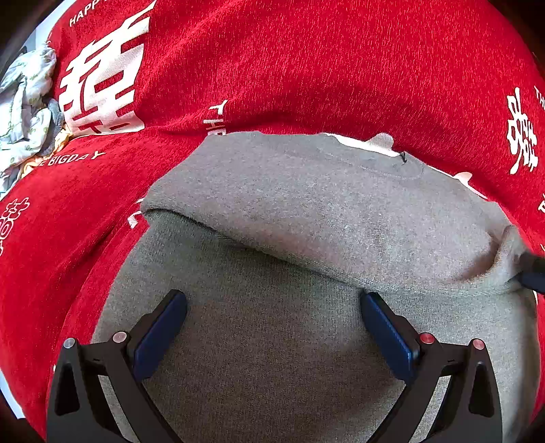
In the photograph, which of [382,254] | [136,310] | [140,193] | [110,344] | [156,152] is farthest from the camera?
[156,152]

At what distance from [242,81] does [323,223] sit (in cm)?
22.8

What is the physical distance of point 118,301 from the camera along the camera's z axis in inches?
3.78

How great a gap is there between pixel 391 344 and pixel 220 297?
0.298 feet

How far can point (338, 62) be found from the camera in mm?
188

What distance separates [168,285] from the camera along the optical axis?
0.107 m

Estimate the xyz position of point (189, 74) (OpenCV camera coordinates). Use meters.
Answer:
(-0.124, -0.234, 0.229)

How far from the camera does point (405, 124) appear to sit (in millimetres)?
222

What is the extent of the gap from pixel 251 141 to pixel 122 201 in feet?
0.536

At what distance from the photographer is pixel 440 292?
0.374ft

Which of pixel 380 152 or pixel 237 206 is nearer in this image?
pixel 237 206

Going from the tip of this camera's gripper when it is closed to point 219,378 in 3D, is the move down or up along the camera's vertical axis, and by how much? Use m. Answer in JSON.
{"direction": "down", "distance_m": 0.040}

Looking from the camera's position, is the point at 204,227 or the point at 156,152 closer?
the point at 204,227

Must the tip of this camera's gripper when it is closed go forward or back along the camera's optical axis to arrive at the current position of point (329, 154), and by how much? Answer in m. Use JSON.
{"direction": "forward", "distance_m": 0.097}

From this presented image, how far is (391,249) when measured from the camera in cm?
13.5

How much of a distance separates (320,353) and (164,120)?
389 millimetres

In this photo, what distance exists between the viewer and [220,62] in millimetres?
218

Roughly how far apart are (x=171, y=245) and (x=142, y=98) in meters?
0.307

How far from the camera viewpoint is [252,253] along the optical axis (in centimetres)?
12.7

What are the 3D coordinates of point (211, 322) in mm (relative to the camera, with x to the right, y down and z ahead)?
(-32, 46, 97)

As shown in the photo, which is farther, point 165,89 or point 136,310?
point 165,89

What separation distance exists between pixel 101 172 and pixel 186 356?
0.272 meters

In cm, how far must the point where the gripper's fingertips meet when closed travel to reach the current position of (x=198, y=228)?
6.2

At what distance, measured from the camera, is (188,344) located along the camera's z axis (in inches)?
3.66

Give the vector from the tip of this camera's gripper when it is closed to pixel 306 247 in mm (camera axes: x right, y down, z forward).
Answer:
(21, -25, 2)

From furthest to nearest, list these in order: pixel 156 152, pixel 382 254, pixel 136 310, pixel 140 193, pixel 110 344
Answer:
pixel 156 152
pixel 140 193
pixel 382 254
pixel 136 310
pixel 110 344

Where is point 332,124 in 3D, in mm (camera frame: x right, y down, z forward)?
(82, -149, 259)
